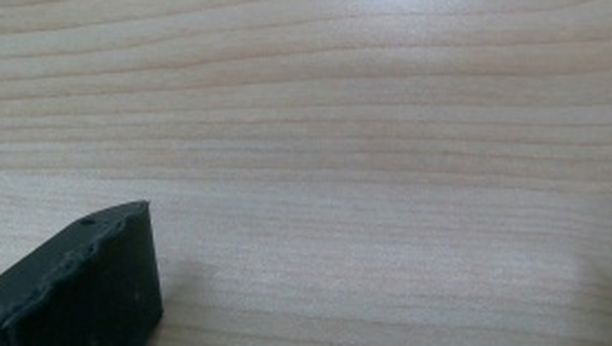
Tell me how far into the scene the surface at (105, 191) sits, measured from the camera. Give it in meters.
Around 0.113 m.

What is the true 3D distance from the surface at (588, 307) to the surface at (105, 191), in meters?
Around 0.107 m.

Can you tell how far the surface at (9, 41) is from the camera, in meters?
Around 0.138 m.

Between the surface at (9, 41) and the surface at (236, 202), what's the distance, in meters?
Around 0.081 m.

depth from camera for the surface at (154, 320)
Give it in meters.
Around 0.096 m.

Less than 0.2 m from the camera: is that where the surface at (588, 307) is? True or false?
True.

